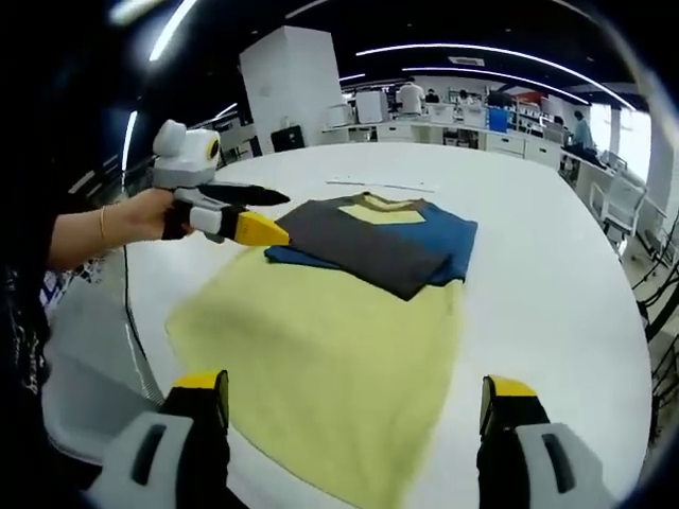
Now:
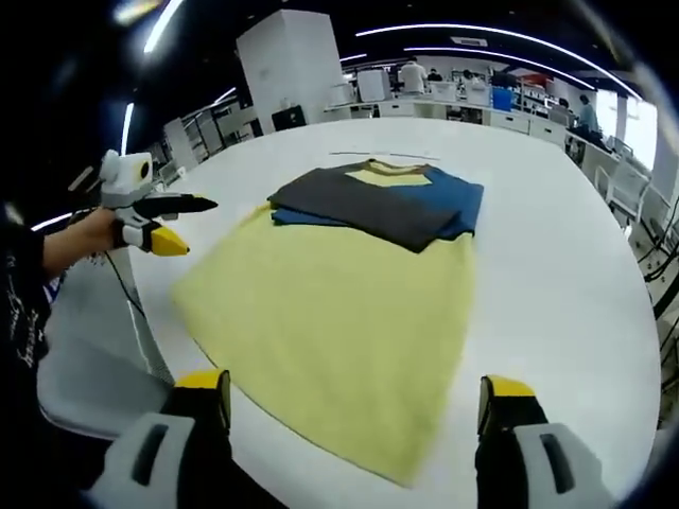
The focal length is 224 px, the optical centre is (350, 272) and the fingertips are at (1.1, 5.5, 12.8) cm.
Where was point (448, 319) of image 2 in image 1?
[433, 371]
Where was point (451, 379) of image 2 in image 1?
[432, 429]
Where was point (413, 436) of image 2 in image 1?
[393, 478]
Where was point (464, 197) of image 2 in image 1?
[456, 237]
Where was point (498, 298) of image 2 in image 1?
[484, 347]
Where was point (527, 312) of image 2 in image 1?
[512, 359]
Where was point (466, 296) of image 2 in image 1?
[452, 346]
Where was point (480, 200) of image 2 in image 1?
[473, 240]
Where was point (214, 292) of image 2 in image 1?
[208, 330]
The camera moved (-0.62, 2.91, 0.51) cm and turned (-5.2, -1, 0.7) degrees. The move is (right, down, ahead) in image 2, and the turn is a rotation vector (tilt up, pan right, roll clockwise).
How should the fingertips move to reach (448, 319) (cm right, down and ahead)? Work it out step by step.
Same point in image 1: (433, 371)
Lens distortion: too large to triangulate
Depth ≈ 16.8 cm
Right of the camera ≈ 8.0 cm
Down from the camera ≈ 3.8 cm
Offset = (right, down, depth) − fingertips = (8.0, 3.8, 16.8) − (1.1, 5.5, 12.8) = (6.9, -1.7, 4.0) cm
Would closing now pinch that exact spot? no
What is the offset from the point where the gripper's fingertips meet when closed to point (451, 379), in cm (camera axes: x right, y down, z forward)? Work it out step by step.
Same point in image 1: (432, 429)
Lens distortion: too large to triangulate
Depth ≈ 13.4 cm
Right of the camera ≈ 7.2 cm
Down from the camera ≈ 7.5 cm
Offset = (right, down, depth) − fingertips = (7.2, 7.5, 13.4) − (1.1, 5.5, 12.8) = (6.1, 2.0, 0.6) cm
Would closing now pinch that exact spot? no
